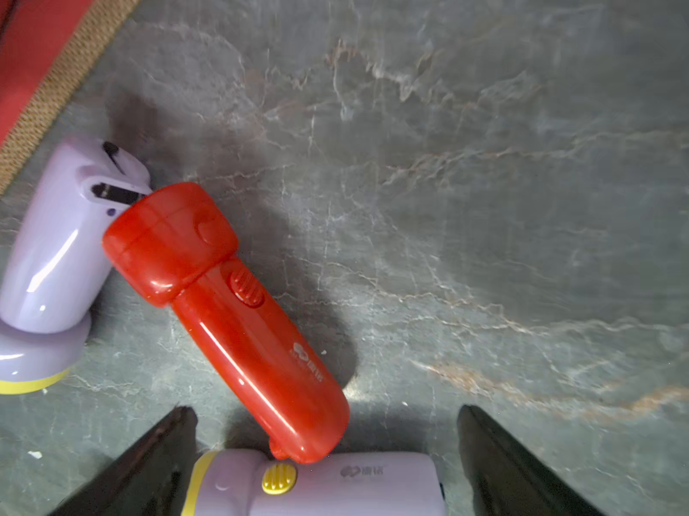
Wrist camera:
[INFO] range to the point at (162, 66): 0.13 m
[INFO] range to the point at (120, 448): 0.18 m
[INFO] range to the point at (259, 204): 0.14 m
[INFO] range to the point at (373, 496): 0.13 m
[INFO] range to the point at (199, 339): 0.11 m
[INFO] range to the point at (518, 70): 0.11 m
